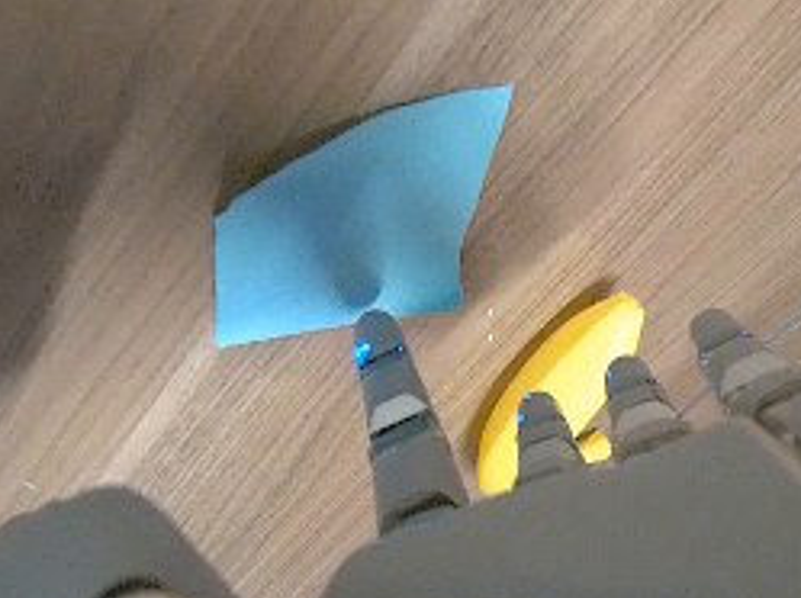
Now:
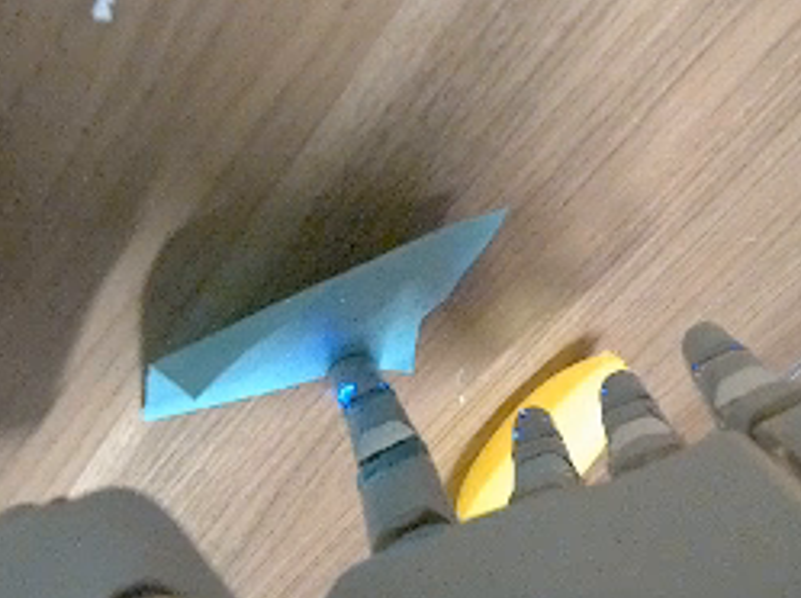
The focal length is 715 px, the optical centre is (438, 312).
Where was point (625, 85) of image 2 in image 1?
[649, 35]
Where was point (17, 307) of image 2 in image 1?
[127, 228]
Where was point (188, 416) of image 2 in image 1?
[252, 345]
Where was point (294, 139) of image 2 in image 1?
[368, 79]
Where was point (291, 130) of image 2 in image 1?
[366, 70]
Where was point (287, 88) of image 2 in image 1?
[366, 32]
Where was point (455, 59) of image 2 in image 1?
[506, 8]
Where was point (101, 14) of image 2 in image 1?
out of view
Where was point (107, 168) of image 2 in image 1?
[214, 101]
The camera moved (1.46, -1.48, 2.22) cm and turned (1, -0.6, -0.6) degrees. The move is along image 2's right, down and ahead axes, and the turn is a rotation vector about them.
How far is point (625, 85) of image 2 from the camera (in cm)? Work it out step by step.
In image 1: (649, 35)
Lens distortion: small, but non-square pixels can throw off triangulation
Estimated depth ≈ 17.3 cm
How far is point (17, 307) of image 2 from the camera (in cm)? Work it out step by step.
In image 1: (127, 228)
Lens distortion: small
With the camera's turn undone = (127, 228) rotated by (-1, 0.6, 0.6) degrees = (137, 238)
Shift in x = 137 - 17 = 120 px
Pixels from centre = 137 - 438 = -301 px
Depth = (focal length × move right - pixels from centre × move ahead) / shift = (715 × 1.46 - (-301) × 2.22) / 120 = (1043.9 - (-668.22)) / 120 = 1712.12 / 120 = 14.3 cm
